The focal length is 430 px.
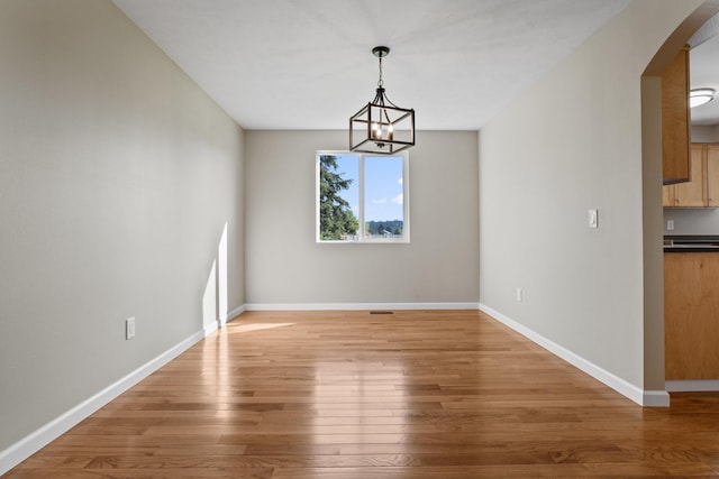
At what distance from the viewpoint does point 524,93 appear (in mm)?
4230

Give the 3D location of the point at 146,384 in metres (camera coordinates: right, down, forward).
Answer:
(-1.43, 0.97, 2.87)

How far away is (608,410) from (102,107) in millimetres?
3386

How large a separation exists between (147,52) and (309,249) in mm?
3202

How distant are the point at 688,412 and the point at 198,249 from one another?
3836mm

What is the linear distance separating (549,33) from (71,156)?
10.2 ft

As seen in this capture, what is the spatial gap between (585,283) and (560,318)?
1.71 feet

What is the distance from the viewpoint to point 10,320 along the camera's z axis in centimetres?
182

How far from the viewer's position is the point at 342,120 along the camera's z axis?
5281 millimetres

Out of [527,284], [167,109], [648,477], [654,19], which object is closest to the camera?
[648,477]

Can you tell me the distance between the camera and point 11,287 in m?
1.82

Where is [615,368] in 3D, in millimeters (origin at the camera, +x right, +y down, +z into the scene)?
(1639, 829, 2742)

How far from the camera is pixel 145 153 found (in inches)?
119

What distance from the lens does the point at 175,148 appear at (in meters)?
3.54

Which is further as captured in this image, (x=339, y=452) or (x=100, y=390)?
(x=100, y=390)

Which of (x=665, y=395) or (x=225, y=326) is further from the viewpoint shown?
(x=225, y=326)

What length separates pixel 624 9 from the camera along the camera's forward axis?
266 centimetres

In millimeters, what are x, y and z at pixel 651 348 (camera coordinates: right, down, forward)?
(1686, 630, 2473)

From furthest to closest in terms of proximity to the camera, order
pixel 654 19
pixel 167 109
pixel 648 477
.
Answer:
pixel 167 109, pixel 654 19, pixel 648 477

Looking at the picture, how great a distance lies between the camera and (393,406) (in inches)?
96.7

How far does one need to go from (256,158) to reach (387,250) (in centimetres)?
215

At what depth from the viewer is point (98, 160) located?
2.44 metres

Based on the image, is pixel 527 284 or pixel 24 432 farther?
pixel 527 284
